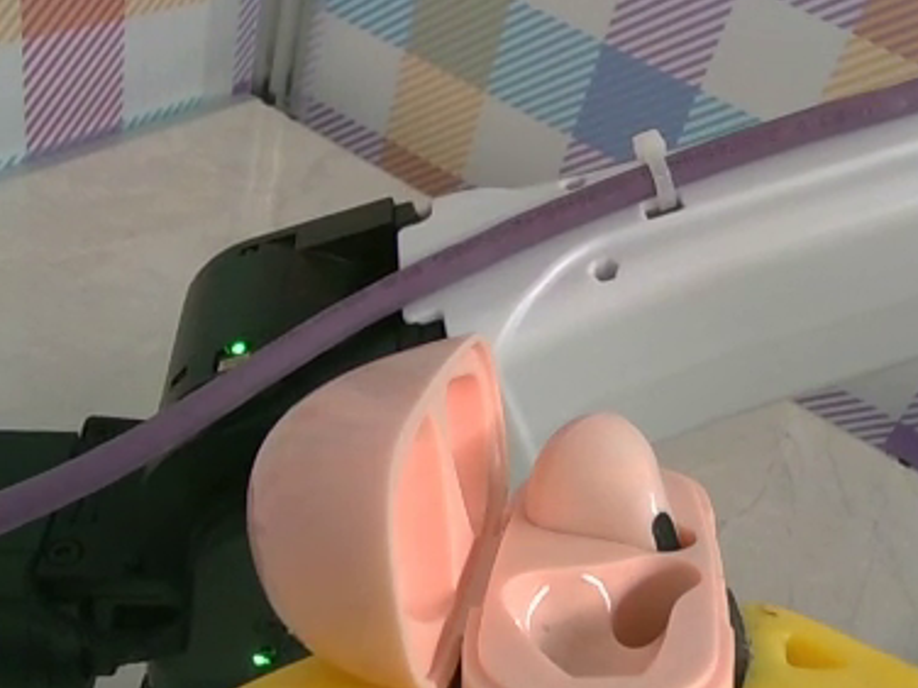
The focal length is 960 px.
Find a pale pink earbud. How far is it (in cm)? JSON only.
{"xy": [594, 486], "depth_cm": 8.6}
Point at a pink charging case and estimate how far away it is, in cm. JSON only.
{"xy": [399, 559], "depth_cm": 6.5}
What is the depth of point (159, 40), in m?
0.77
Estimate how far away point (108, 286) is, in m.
0.60
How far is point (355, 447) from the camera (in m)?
0.07
